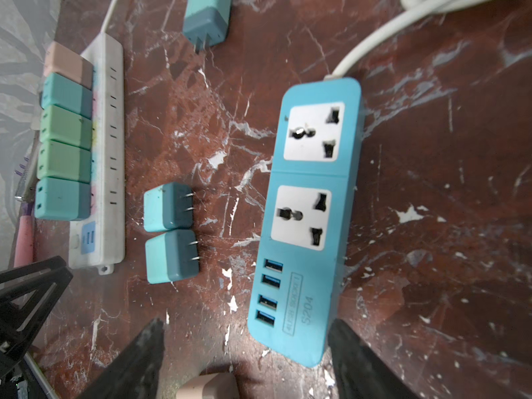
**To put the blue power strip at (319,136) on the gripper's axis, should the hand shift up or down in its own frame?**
Up

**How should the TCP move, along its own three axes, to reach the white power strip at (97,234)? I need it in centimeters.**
Left by 17.2 cm / down by 6.1 cm / forward by 15.3 cm

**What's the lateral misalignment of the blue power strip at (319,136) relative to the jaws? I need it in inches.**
Right by 1.8 in

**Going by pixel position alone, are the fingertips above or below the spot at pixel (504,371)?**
Above

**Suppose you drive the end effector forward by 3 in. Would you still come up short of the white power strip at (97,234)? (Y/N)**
Y

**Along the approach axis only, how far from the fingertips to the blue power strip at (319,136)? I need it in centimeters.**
7.9 cm

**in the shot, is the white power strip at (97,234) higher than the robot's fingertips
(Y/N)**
Y

